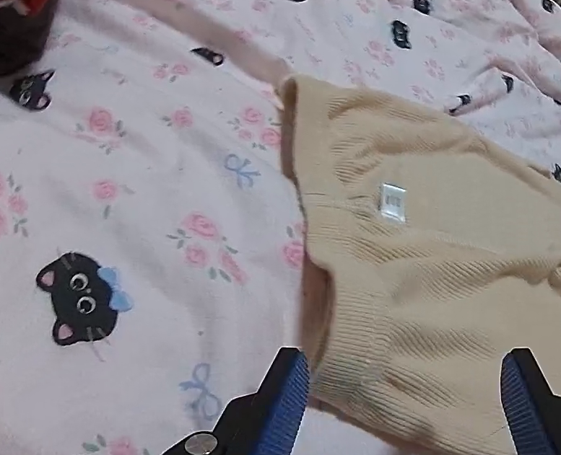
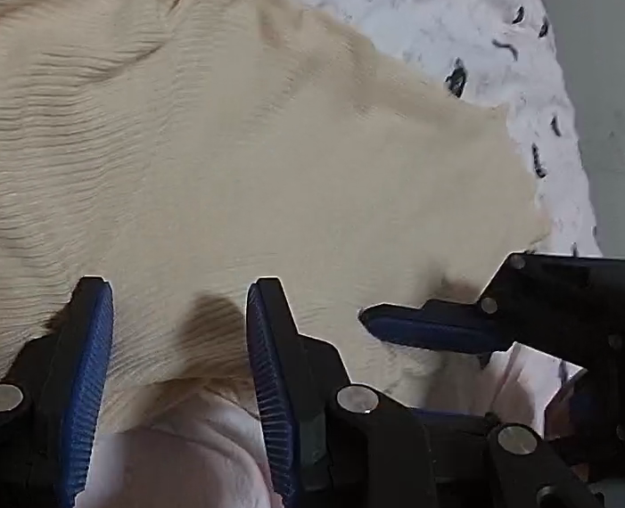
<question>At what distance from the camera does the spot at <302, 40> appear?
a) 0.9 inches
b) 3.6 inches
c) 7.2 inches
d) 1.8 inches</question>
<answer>c)</answer>
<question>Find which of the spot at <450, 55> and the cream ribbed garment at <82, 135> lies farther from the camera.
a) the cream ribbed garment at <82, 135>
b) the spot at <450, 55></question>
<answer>b)</answer>
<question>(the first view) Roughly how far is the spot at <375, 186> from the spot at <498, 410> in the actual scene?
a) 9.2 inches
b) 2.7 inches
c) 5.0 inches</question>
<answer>c)</answer>
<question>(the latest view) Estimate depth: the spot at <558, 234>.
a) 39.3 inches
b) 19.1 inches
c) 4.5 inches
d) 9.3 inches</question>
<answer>b)</answer>
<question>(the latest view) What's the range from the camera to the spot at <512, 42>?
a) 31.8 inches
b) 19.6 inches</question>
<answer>b)</answer>
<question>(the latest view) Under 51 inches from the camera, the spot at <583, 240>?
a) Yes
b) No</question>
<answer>a)</answer>
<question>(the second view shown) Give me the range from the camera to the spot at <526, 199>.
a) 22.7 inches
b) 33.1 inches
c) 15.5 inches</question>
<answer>c)</answer>
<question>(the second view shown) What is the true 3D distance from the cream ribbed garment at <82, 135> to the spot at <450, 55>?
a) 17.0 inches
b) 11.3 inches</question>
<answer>b)</answer>
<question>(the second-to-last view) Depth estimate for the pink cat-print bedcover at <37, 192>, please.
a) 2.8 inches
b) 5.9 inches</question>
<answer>b)</answer>
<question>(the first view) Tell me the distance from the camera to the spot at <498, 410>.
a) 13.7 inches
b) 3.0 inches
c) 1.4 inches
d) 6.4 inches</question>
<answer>d)</answer>
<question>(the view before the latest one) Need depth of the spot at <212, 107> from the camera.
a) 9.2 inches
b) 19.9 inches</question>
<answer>a)</answer>
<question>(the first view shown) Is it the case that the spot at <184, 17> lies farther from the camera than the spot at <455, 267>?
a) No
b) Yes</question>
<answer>b)</answer>
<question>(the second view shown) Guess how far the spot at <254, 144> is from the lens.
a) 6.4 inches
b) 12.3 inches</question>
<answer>a)</answer>
